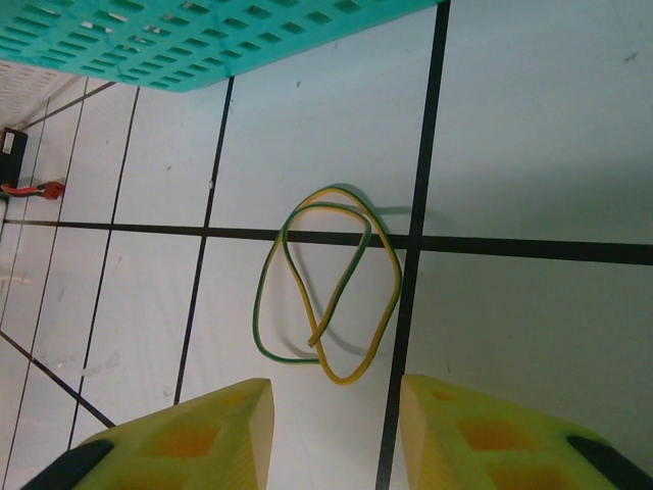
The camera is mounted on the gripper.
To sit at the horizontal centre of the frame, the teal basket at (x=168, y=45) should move right.
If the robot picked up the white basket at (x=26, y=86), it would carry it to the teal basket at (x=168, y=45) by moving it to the right in the frame.
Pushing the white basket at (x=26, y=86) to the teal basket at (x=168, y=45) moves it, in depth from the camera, closer
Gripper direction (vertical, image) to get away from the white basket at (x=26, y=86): down.
